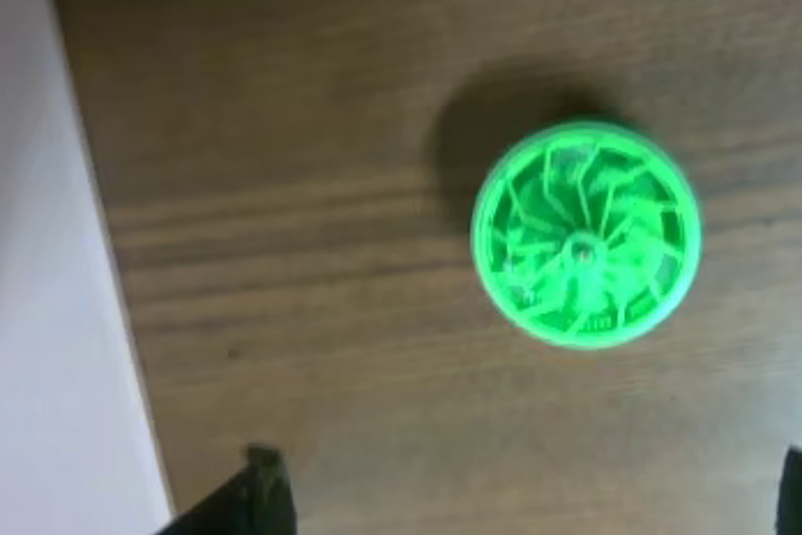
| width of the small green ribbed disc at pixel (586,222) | 5 centimeters |
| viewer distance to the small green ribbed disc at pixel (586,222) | 17 centimeters |
